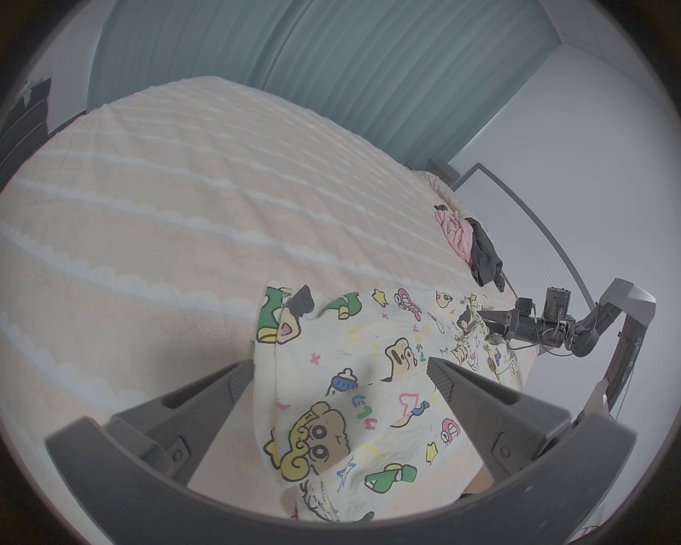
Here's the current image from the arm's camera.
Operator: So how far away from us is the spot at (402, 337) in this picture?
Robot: In camera coordinates, the spot at (402, 337) has a depth of 16.4 centimeters.
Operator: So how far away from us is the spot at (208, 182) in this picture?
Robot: In camera coordinates, the spot at (208, 182) has a depth of 18.1 centimeters.
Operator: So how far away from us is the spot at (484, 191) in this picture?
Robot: In camera coordinates, the spot at (484, 191) has a depth of 121.0 centimeters.
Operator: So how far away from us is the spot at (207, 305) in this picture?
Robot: In camera coordinates, the spot at (207, 305) has a depth of 11.7 centimeters.
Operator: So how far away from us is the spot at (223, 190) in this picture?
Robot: In camera coordinates, the spot at (223, 190) has a depth of 18.7 centimeters.
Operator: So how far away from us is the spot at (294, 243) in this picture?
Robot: In camera coordinates, the spot at (294, 243) has a depth of 20.1 centimeters.
